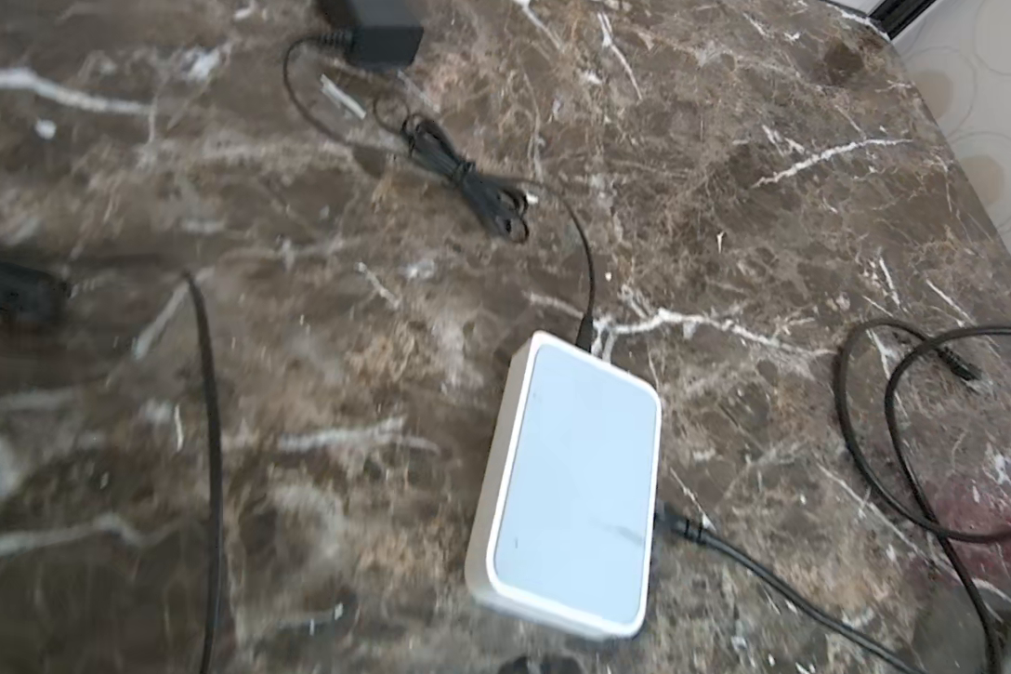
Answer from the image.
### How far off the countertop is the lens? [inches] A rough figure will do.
about 9 inches

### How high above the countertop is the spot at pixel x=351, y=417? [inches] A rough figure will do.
about 0 inches

